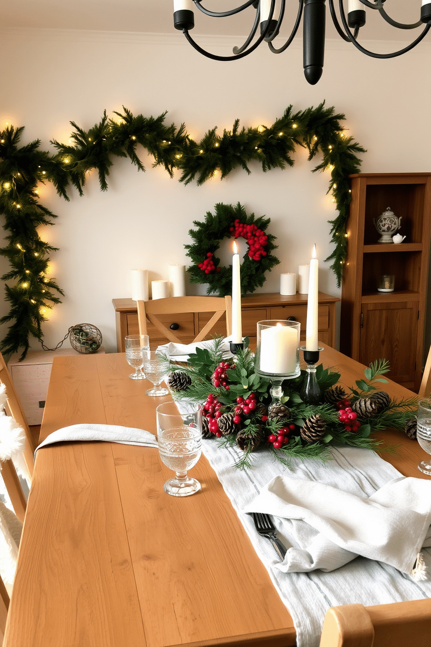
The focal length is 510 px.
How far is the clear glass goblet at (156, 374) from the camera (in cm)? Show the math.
Endpoints: (149, 347), (154, 396)
True size ≈ 14.1 cm
Apparent size = √((154 - 149)² + (396 - 347)²) = 49 px
Distance from the camera = focal length × true size / apparent size = 510 × 14.1 / 49 = 146.8 cm
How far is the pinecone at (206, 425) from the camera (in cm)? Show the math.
Endpoints: (204, 416), (204, 438)
True size ≈ 5.3 cm
Apparent size = 438 - 416 = 22 px
Distance from the camera = focal length × true size / apparent size = 510 × 5.3 / 22 = 122.9 cm
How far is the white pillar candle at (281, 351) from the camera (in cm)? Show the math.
Endpoints: (278, 322), (278, 373)
True size ≈ 10.6 cm
Apparent size = 373 - 322 = 51 px
Distance from the camera = focal length × true size / apparent size = 510 × 10.6 / 51 = 106.0 cm
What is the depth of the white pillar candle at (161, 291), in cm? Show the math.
Endpoints: (160, 280), (160, 298)
True size ≈ 12.2 cm
Apparent size = 298 - 280 = 18 px
Distance from the camera = focal length × true size / apparent size = 510 × 12.2 / 18 = 345.7 cm
